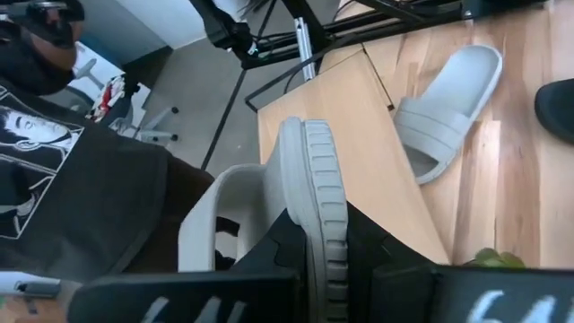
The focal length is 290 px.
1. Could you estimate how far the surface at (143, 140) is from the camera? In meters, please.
2.829 m
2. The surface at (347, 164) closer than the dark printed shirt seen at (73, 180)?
yes
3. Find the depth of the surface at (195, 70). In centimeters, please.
320.5 cm
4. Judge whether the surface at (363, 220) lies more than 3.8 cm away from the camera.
yes
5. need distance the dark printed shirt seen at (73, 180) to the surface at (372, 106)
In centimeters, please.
61.7 cm
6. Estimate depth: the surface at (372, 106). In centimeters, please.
37.8 cm
